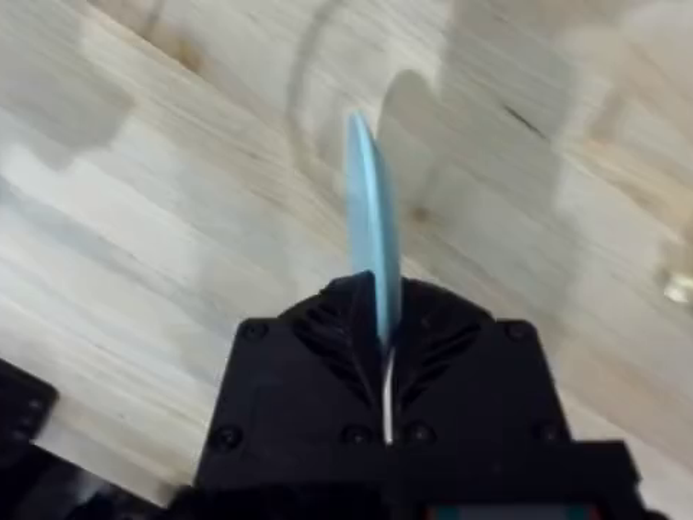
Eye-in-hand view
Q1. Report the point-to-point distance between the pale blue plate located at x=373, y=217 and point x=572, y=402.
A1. about 300 mm

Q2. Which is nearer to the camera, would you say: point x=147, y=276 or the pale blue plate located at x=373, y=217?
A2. the pale blue plate located at x=373, y=217

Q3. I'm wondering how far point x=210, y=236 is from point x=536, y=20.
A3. about 245 mm

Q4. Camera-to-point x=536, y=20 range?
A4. about 282 mm

